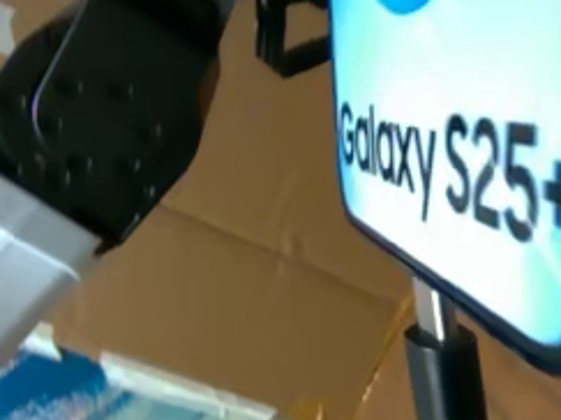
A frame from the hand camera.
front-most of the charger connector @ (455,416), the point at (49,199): charger connector @ (455,416)
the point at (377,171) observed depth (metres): 0.086
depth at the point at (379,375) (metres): 1.008
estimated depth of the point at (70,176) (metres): 0.252
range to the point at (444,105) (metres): 0.066
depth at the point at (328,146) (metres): 0.956
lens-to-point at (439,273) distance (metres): 0.071
